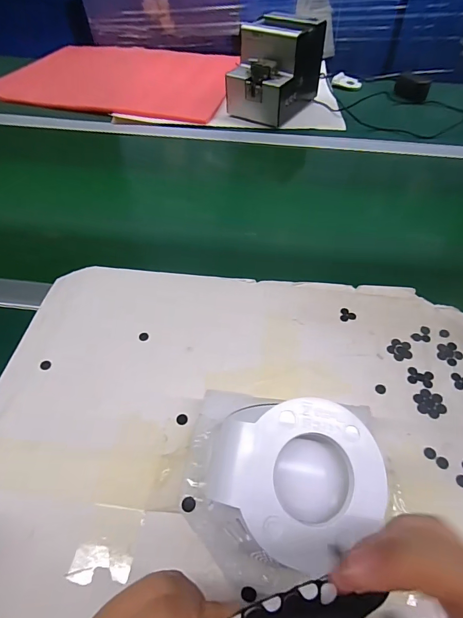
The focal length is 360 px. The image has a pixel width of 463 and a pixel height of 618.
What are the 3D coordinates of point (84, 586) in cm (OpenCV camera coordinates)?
(-10.6, 20.1, 26.5)

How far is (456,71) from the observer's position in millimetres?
963

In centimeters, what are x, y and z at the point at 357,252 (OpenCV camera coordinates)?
(51.6, -22.9, 144.8)

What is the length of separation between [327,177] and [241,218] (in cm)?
37.6

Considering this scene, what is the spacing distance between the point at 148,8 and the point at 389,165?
0.89 metres

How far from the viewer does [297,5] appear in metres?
0.91

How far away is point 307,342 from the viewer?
1.295 ft

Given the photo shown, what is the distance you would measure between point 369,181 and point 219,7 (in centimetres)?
73.6

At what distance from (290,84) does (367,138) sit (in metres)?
0.18

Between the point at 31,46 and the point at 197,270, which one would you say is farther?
the point at 31,46

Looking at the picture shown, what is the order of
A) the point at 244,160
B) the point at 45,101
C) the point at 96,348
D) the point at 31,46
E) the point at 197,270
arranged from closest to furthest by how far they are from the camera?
the point at 96,348
the point at 45,101
the point at 244,160
the point at 197,270
the point at 31,46

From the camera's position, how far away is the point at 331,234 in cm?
147.1

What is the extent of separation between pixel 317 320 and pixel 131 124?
609mm

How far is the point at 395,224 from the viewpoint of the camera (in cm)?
133.6

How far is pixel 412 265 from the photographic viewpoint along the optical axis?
1.34 metres

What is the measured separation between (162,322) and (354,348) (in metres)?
0.22

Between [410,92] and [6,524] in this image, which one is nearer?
[6,524]

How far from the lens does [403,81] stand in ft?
2.76

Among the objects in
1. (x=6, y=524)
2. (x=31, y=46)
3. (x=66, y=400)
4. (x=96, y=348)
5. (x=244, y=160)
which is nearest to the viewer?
(x=6, y=524)

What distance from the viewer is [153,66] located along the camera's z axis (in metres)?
0.95

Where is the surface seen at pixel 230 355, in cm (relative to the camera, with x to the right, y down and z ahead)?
(0.0, 5.0, 38.5)

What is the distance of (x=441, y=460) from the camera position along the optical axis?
1.019 feet

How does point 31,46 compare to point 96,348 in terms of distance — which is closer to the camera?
point 96,348
